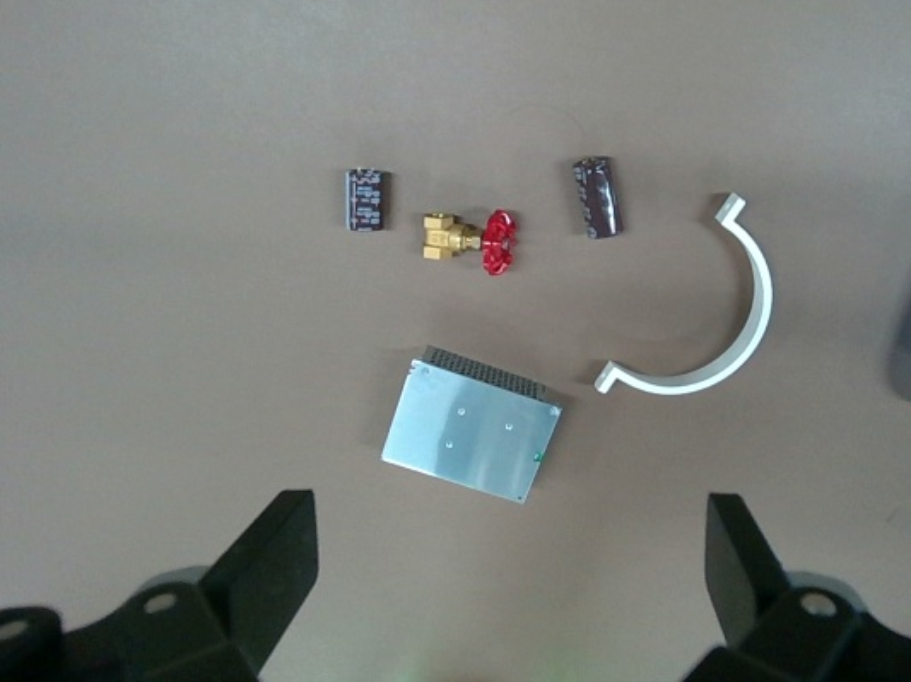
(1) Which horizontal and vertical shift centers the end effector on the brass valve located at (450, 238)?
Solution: 71 mm to the left, 62 mm up
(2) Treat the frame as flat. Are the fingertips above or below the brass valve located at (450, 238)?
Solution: below
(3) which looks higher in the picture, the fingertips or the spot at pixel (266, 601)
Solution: the fingertips
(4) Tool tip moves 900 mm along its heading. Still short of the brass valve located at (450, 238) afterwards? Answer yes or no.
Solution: no
